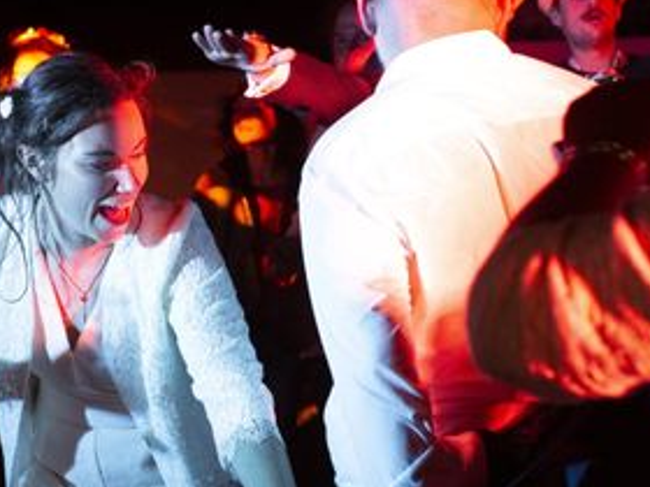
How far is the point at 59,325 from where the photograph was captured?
3.05 m

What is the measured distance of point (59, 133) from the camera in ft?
10.0

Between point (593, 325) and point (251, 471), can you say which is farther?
point (251, 471)

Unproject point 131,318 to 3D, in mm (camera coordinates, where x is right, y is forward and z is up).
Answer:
(-421, 3038, -164)

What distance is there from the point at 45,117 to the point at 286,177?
2.77m

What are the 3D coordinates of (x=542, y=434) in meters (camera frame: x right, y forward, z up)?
(0.37, 2.40, -0.33)

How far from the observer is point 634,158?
160cm

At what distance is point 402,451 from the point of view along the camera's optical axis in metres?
2.40

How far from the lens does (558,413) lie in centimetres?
236

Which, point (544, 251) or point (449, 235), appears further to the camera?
point (449, 235)

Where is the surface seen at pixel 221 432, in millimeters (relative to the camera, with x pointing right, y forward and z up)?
(-215, 2901, -393)

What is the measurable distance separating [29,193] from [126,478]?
68cm

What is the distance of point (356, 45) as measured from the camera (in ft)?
18.1

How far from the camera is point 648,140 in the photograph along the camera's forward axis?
1.62 meters

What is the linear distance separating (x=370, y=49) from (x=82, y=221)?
2.53 metres

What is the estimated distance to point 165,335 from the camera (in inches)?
119

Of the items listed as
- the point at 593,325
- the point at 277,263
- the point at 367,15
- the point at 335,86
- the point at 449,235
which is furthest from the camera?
the point at 277,263

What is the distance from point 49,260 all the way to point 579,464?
1.37 m

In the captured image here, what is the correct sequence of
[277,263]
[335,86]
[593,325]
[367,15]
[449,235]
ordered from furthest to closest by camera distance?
1. [277,263]
2. [335,86]
3. [367,15]
4. [449,235]
5. [593,325]

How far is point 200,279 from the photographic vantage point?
9.95 ft

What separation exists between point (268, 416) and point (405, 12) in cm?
86

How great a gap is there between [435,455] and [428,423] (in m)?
0.06

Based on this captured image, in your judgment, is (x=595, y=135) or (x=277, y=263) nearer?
(x=595, y=135)
